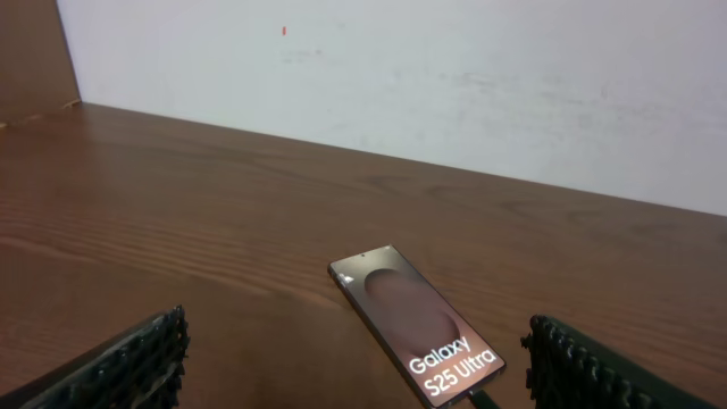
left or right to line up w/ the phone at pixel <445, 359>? Right.
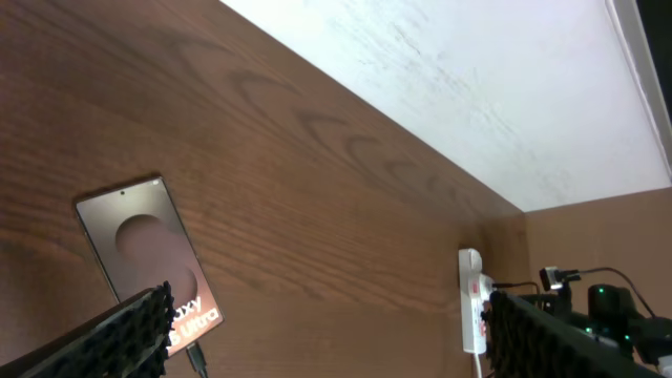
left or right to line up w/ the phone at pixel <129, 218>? Left.
